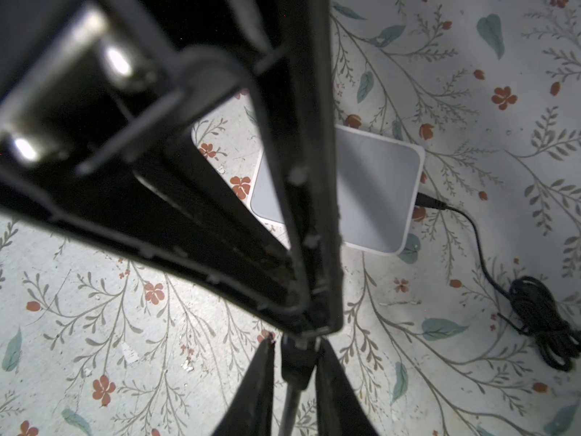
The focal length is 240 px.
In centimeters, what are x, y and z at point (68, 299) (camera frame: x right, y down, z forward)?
(-16.5, 5.7, 18.6)

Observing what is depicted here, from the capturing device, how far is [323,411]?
7.7 cm

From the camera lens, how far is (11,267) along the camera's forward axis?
0.619ft

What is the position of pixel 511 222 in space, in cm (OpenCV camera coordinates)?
(15.7, 0.3, 17.1)

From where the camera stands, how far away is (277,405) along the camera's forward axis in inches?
2.57

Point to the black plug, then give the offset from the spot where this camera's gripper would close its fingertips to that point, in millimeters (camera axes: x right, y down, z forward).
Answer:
(299, 362), offset (2, -6, -18)

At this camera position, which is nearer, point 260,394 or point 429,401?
point 260,394

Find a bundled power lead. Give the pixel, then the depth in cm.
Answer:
(544, 321), 15.3 cm

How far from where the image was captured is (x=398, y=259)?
17.4cm

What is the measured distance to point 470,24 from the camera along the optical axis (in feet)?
0.577

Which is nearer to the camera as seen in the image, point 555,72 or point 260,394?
point 260,394

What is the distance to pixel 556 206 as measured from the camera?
16.9 centimetres

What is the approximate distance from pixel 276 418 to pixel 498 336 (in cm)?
18.5

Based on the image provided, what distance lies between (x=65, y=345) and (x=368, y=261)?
22.8cm

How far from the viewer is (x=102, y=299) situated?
0.604ft

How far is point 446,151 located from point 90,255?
272mm

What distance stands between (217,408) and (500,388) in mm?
197

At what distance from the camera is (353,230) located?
155 mm

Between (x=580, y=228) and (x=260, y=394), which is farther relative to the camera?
(x=580, y=228)
